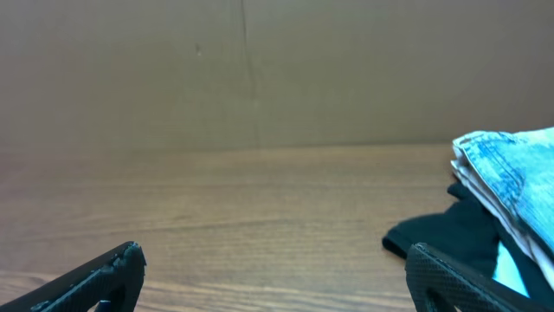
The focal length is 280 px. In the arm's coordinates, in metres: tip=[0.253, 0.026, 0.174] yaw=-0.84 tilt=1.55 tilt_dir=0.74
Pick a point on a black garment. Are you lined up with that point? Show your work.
Black garment: pixel (464, 230)
Going straight down, the gripper lands: below the picture
Offset right in the picture ≈ 0.211 m
Offset up in the picture ≈ 0.192 m
Picture right, in the arm's axes = (cos(yaw), sin(yaw)) = (cos(-0.84), sin(-0.84)) = (0.667, -0.745)
Picture up, in the arm's axes = (-sin(yaw), cos(yaw)) = (0.745, 0.667)
Move = offset right × picture right + offset up × picture up = 0.211 × (0.667, -0.745) + 0.192 × (0.745, 0.667) = (0.284, -0.029) m
Target = tip + move = (0.253, 0.026) + (0.284, -0.029) = (0.537, -0.003) m
Length of the move = √(0.284² + (-0.029)²) = 0.285 m
Lined up (within 0.02 m)? 0.285 ≥ 0.02, so no
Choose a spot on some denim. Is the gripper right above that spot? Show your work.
Denim: pixel (503, 165)
Going straight down, the gripper lands: below the picture
Offset right in the picture ≈ 0.280 m
Offset up in the picture ≈ 0.246 m
Picture right, in the arm's axes = (cos(yaw), sin(yaw)) = (cos(-0.84), sin(-0.84)) = (0.667, -0.745)
Picture up, in the arm's axes = (-sin(yaw), cos(yaw)) = (0.745, 0.667)
Move = offset right × picture right + offset up × picture up = 0.280 × (0.667, -0.745) + 0.246 × (0.745, 0.667) = (0.370, -0.045) m
Target = tip + move = (0.253, 0.026) + (0.370, -0.045) = (0.623, -0.019) m
Length of the move = √(0.370² + (-0.045)²) = 0.373 m
Lined up (within 0.02 m)? 0.373 ≥ 0.02, so no
